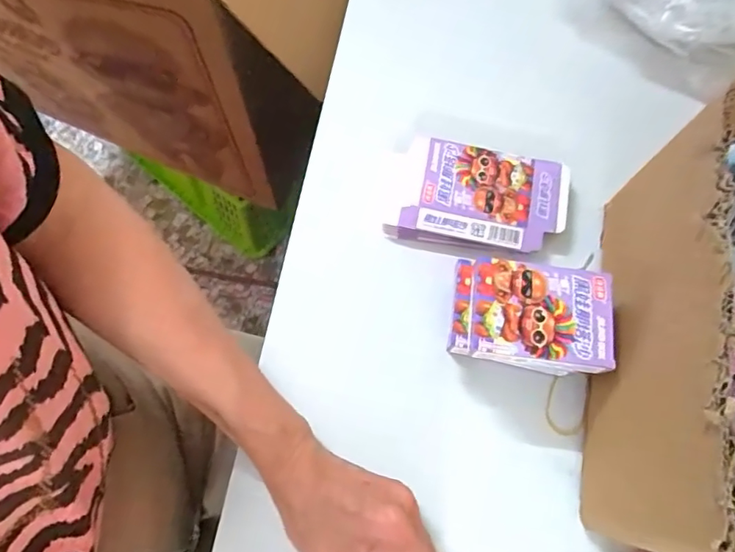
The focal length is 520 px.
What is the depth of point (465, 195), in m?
0.416
